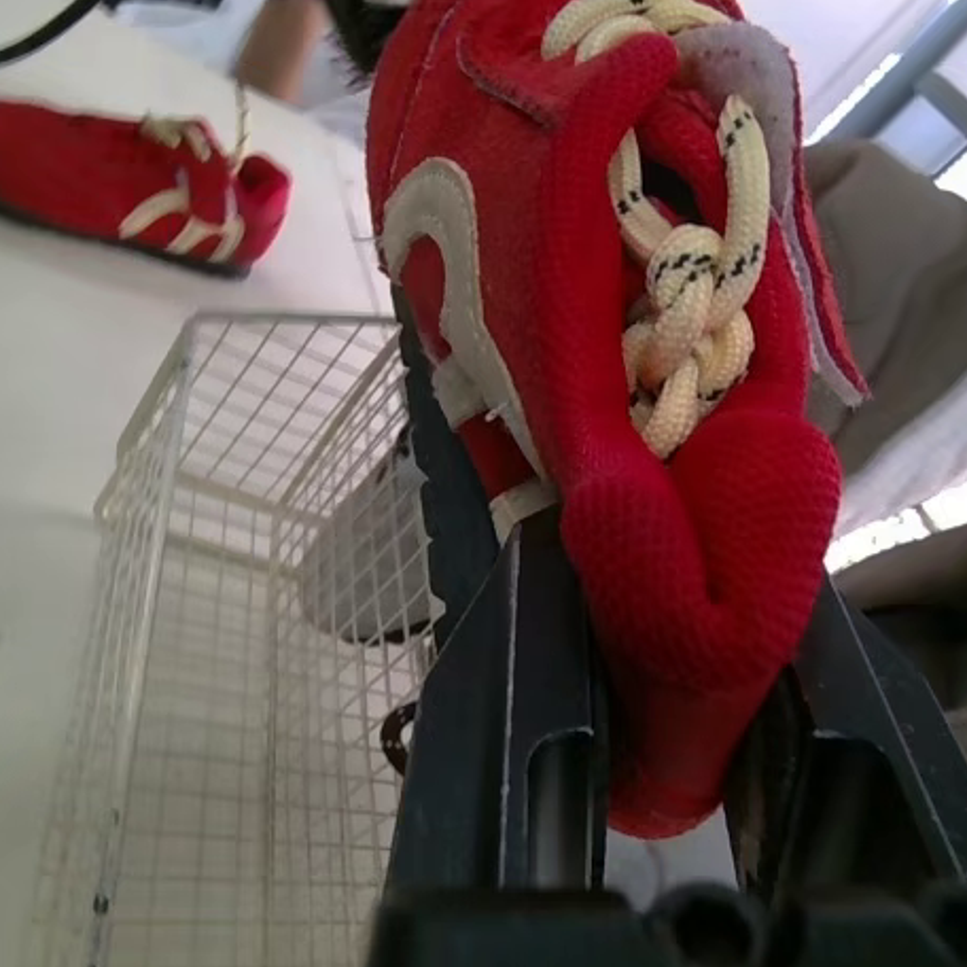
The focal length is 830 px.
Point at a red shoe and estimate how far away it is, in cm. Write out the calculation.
Position in the image: (147, 185)
Edges: (90, 238), (123, 119)
Apparent size = √((123 − 90)² + (238 − 119)²) = 123 px
Actual size ≈ 6.2 cm
Distance = focal length × actual size / apparent size = 830 × 6.2 / 123 = 41.8 cm
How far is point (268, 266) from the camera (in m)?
0.519
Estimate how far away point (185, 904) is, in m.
0.260
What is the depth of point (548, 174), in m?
0.075
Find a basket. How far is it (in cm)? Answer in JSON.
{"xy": [219, 842], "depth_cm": 27.9}
